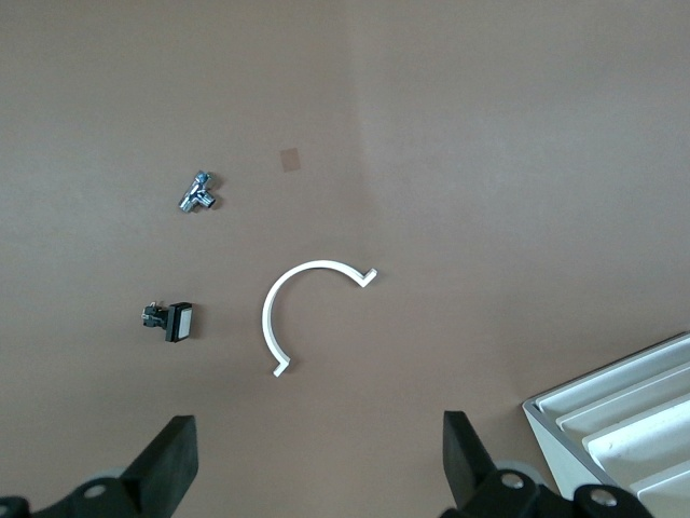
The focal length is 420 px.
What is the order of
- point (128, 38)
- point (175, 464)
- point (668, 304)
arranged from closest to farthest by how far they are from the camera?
point (175, 464), point (128, 38), point (668, 304)

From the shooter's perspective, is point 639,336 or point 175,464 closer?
point 175,464

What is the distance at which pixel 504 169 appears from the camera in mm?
577

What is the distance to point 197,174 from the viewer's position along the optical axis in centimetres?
56.4

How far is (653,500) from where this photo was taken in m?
0.383

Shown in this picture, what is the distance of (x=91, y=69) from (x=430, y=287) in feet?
1.806

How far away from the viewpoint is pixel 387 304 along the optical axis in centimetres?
58.9

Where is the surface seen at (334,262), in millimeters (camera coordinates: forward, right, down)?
(575, -19, -1)

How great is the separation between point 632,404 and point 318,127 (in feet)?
1.748

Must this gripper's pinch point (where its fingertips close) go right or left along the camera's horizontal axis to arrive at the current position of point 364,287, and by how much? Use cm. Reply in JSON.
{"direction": "right", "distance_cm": 3.4}

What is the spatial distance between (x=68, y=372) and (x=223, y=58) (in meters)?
0.490

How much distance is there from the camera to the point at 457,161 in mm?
576

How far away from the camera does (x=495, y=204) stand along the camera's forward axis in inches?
22.86

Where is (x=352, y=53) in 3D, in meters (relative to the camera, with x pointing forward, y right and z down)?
(0.563, 0.005, -0.284)

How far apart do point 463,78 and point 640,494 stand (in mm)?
516

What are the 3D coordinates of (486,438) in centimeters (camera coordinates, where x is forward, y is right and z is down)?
(60.5, 20.2, 25.5)

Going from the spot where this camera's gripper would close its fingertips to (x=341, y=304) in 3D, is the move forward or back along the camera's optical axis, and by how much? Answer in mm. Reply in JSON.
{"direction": "forward", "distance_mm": 424}

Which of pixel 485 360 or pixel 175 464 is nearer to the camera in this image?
pixel 175 464

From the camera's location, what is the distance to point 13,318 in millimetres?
583

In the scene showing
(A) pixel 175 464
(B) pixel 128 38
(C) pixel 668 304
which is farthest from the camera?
(C) pixel 668 304

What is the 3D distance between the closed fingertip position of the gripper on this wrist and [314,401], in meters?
0.456

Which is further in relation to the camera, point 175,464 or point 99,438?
point 99,438

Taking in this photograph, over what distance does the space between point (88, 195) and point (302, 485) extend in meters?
0.509

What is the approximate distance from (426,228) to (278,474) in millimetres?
413

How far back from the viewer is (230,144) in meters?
0.569

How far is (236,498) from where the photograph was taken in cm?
60.5

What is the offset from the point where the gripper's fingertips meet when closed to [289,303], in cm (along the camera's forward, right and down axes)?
(42.3, -7.2, -0.6)
